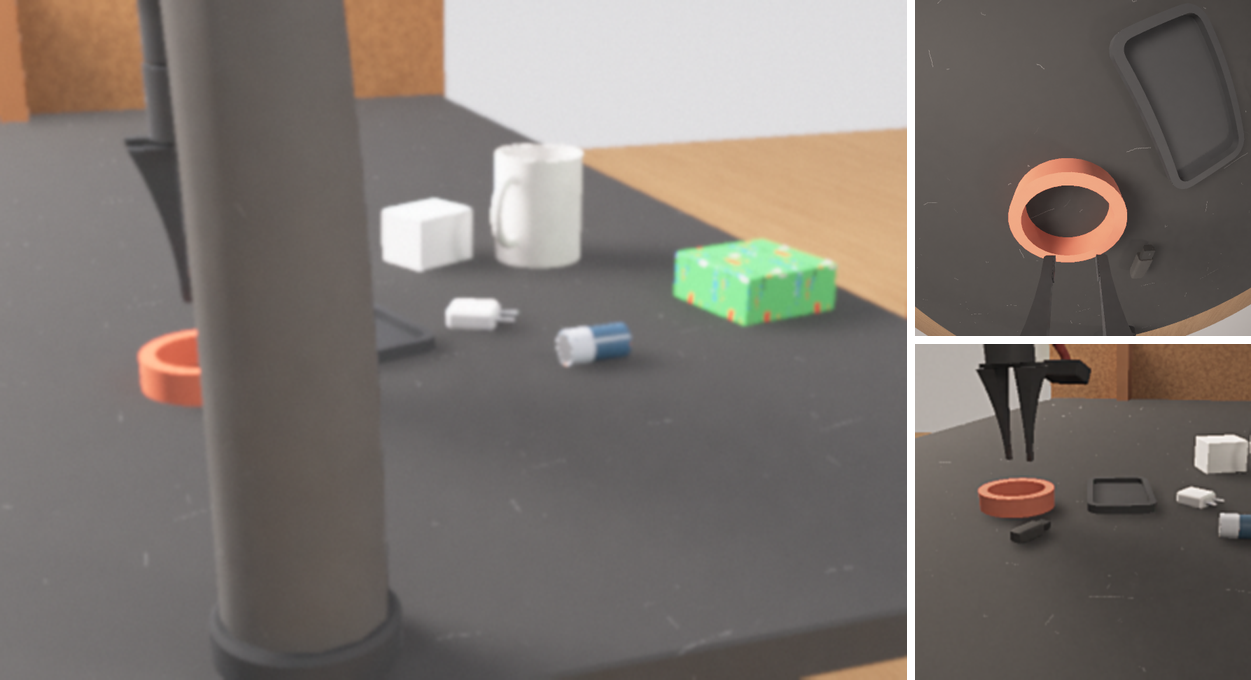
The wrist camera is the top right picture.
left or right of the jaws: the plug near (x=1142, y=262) To center on the plug near (x=1142, y=262), the arm must translate right.
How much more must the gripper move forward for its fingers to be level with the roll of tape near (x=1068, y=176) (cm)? The forward distance from the fingertips along the gripper's pointing direction to the roll of tape near (x=1068, y=176) is 3.7 cm.
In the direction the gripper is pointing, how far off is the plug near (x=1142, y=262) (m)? The plug near (x=1142, y=262) lies ahead of the gripper tips, along the gripper axis, by 0.047 m.
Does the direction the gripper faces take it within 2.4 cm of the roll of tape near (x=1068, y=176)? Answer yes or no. no
